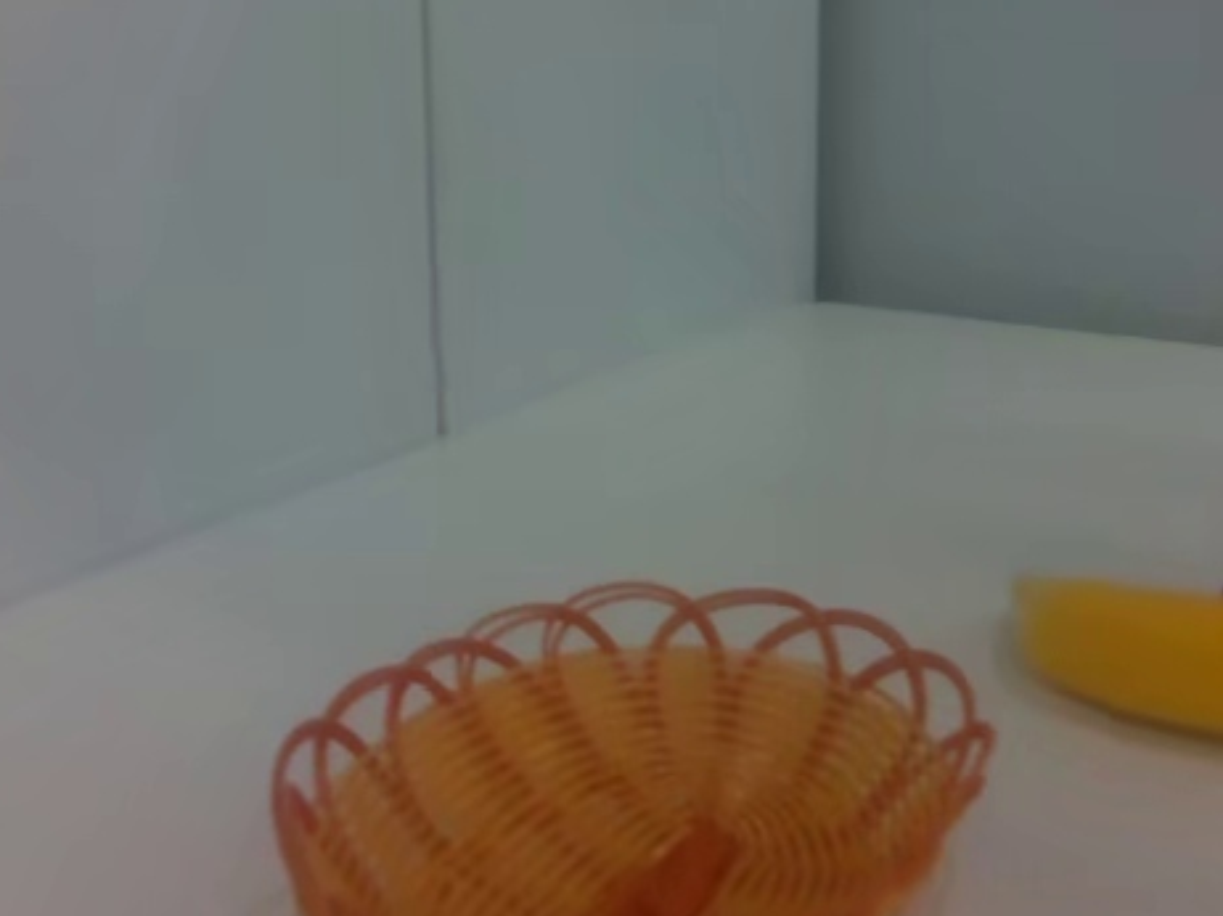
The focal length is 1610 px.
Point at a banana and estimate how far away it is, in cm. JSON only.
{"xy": [1152, 655], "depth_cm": 44.2}
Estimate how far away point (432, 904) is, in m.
0.35
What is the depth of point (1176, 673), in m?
0.44
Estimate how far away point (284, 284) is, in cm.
63.8
